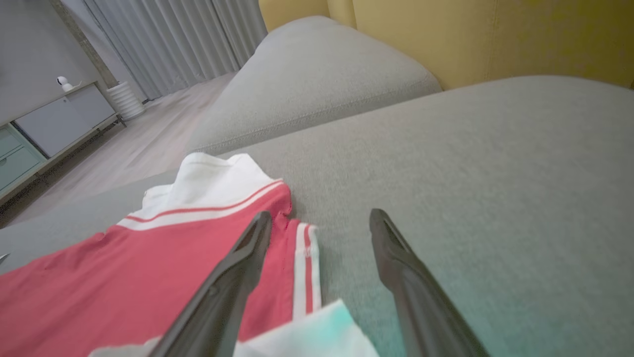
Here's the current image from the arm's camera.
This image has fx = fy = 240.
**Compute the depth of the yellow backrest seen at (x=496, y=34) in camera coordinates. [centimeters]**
It's roughly 35.1 cm from the lens.

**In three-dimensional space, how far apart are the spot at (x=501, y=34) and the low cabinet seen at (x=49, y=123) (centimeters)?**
Best guess: 272.7 cm.

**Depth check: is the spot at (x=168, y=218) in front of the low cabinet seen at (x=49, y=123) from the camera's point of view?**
yes

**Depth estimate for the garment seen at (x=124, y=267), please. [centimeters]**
17.6 cm from the camera.

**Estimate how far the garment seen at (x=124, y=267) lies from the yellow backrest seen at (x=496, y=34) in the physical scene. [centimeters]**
The distance is about 53.4 cm.

